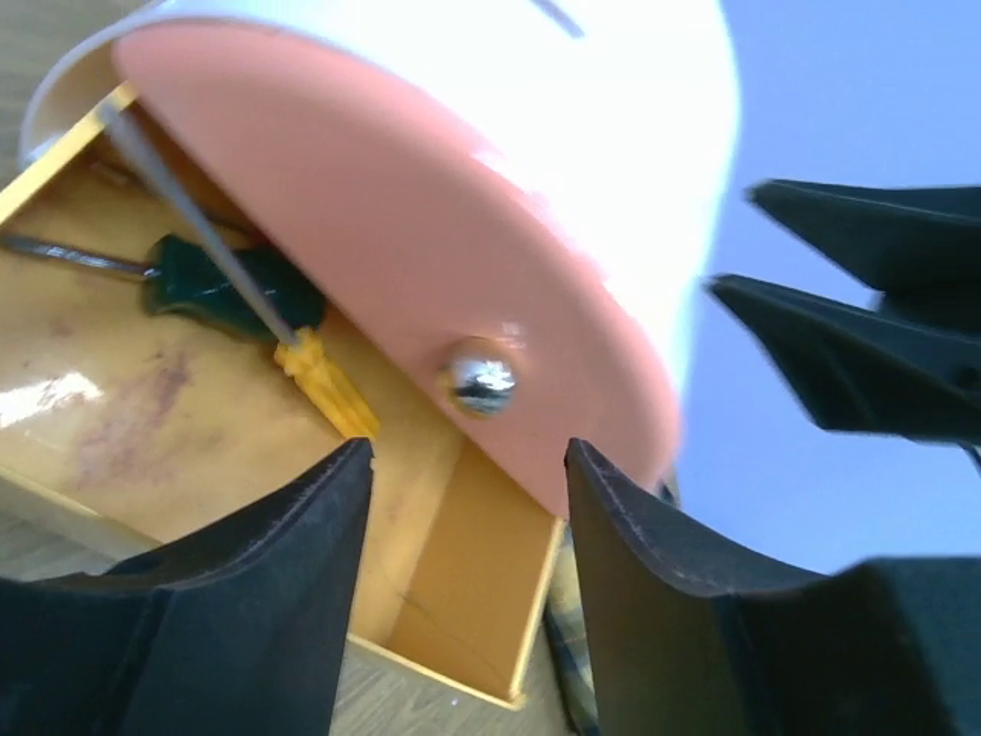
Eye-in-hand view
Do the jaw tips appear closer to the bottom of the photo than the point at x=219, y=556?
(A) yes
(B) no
B
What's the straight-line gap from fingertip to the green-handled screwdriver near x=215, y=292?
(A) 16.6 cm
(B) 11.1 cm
B
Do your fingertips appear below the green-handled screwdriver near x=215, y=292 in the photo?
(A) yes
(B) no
A
